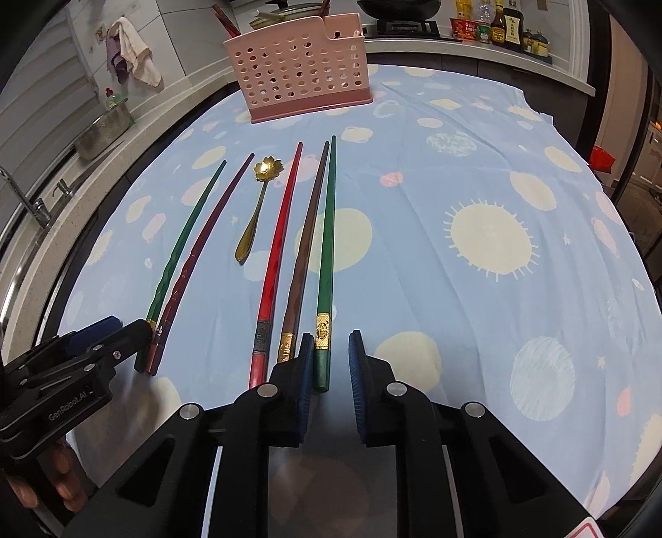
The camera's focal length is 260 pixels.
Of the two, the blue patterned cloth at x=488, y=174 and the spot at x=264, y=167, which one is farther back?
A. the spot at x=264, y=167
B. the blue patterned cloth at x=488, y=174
A
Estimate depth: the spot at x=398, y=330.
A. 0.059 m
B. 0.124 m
B
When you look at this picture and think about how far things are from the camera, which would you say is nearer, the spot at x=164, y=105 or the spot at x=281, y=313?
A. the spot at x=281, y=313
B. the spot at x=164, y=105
A
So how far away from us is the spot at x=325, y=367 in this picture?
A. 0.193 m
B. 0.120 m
B
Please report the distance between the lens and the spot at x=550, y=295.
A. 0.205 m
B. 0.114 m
B
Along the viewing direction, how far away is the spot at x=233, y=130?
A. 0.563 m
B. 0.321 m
B
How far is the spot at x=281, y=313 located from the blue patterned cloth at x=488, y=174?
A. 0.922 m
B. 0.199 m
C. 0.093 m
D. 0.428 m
B
